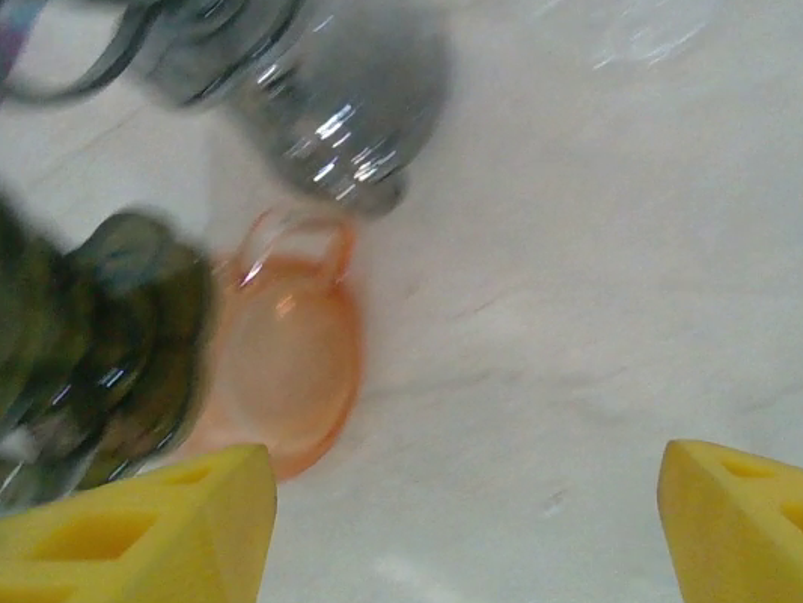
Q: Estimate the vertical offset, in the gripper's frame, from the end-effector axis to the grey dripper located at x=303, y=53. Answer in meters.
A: It's 0.043 meters up in the gripper's frame.
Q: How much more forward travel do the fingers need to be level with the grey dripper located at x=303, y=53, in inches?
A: That'd be 5.9 inches.
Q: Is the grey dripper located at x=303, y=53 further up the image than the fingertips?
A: Yes.
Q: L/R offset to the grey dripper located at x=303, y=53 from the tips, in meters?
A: Looks like 0.055 meters to the left.
